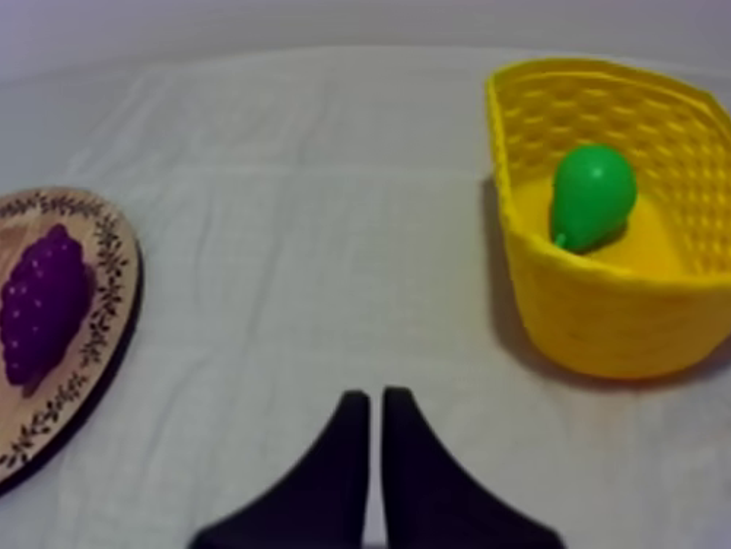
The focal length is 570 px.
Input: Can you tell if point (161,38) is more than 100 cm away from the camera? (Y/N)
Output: N
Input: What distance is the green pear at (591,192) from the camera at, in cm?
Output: ~35.9 cm
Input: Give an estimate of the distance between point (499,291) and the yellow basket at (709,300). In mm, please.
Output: ~145 mm
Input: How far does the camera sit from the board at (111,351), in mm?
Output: ~318 mm
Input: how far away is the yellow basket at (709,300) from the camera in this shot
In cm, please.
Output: ~23.4 cm
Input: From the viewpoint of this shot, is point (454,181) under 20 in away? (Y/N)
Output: Y
